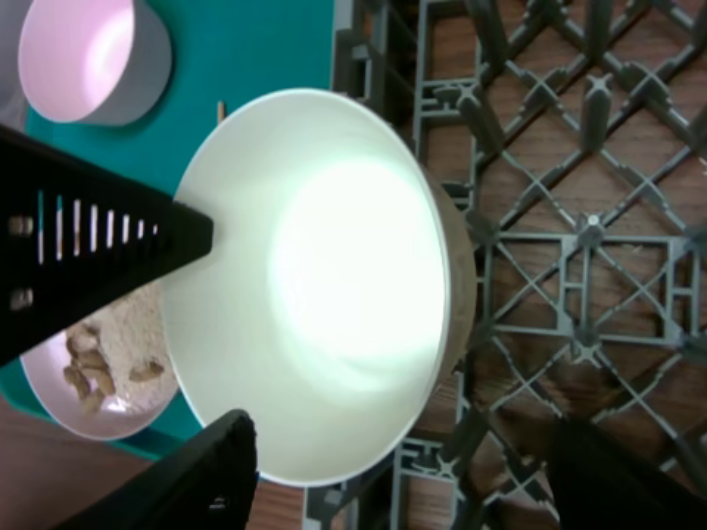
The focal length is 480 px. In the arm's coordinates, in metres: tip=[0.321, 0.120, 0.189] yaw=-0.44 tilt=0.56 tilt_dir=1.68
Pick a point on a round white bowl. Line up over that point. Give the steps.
Round white bowl: pixel (114, 424)
Spot straight below the gripper: (504, 340)
Offset right in the picture ≈ -0.294 m
Offset up in the picture ≈ -0.078 m
Picture right, in the arm's axes = (cos(yaw), sin(yaw)) = (cos(-0.44), sin(-0.44)) = (0.905, -0.426)
Picture up, in the arm's axes = (-sin(yaw), cos(yaw)) = (0.426, 0.905)
Move = offset right × picture right + offset up × picture up = -0.294 × (0.905, -0.426) + (-0.078) × (0.426, 0.905) = (-0.299, 0.055) m
New position = tip + move = (0.321, 0.120) + (-0.299, 0.055) = (0.022, 0.175) m
Distance to move = √((-0.299)² + 0.055²) = 0.304 m
Lined up already (within 0.02 m)? 0.304 ≥ 0.02, so no
